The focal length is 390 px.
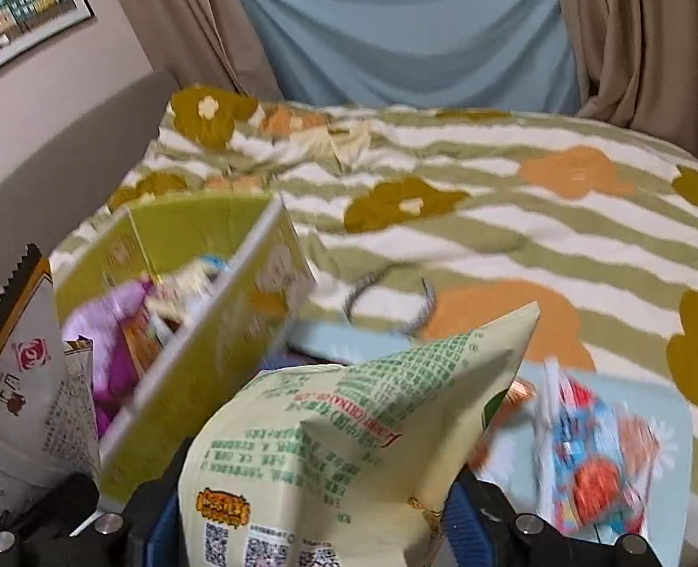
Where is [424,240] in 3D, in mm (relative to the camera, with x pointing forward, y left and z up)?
(690, -135, 79)

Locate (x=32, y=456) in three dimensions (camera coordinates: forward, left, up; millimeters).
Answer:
(99, 118, -60)

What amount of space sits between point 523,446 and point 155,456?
270mm

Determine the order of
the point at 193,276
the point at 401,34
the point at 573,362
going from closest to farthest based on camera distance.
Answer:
the point at 193,276, the point at 573,362, the point at 401,34

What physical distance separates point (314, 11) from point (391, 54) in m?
0.348

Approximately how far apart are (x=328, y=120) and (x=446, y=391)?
4.012 feet

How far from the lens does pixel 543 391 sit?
224mm

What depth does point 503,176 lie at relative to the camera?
814 millimetres

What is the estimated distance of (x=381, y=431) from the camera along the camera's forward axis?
0.082 metres

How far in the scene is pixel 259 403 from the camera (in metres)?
0.092

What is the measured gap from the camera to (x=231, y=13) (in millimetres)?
1194

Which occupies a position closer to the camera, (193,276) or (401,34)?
(193,276)

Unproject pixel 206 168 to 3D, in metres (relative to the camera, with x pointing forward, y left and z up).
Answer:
(1.127, 0.431, 0.369)

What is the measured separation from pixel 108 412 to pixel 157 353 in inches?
2.45

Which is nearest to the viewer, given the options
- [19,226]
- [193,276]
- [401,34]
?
[193,276]

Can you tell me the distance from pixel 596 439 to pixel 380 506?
0.174 metres

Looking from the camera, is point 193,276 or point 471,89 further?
point 471,89

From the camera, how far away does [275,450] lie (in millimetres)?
71

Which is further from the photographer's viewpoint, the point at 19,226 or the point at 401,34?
the point at 401,34

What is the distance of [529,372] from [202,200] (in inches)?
14.46

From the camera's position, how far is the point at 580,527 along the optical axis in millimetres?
152

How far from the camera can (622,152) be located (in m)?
0.775

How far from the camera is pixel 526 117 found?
0.983 meters
